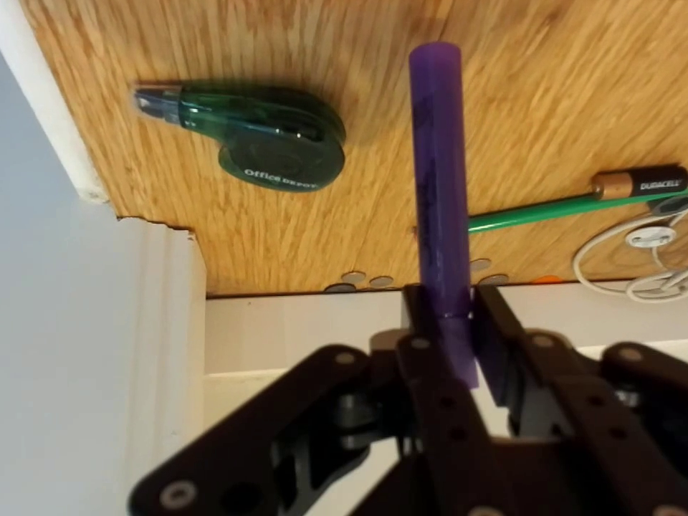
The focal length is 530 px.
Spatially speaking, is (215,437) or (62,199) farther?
(62,199)

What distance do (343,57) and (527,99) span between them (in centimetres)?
8.4

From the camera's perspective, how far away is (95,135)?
22.8 cm

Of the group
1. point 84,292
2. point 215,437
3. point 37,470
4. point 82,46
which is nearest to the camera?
point 215,437

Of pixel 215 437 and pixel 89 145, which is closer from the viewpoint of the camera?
pixel 215 437

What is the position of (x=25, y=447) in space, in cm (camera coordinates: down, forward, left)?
(8.1, 22.9, 13.7)

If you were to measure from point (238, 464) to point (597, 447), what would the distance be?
0.058 m

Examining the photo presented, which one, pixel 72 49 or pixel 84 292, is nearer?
pixel 72 49

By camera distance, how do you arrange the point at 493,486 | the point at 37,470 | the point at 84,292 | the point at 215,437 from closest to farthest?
1. the point at 493,486
2. the point at 215,437
3. the point at 37,470
4. the point at 84,292

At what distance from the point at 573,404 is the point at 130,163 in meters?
0.217

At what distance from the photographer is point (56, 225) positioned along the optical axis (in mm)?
275

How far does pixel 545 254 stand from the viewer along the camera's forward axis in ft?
1.205

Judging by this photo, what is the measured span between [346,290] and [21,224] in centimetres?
20.7

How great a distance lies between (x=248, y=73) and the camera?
203 millimetres

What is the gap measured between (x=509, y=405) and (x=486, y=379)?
0.051ft

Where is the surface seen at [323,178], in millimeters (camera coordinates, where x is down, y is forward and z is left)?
(-34, 223, 9)

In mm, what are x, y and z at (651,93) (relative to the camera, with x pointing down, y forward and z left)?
(-73, 229, -136)

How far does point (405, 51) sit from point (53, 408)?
0.214 m

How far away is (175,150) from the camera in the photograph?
24.0 centimetres

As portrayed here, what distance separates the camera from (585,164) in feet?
0.890

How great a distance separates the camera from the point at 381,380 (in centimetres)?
12.0

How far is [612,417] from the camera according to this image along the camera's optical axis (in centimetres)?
9.1

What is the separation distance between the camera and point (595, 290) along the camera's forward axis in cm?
41.5
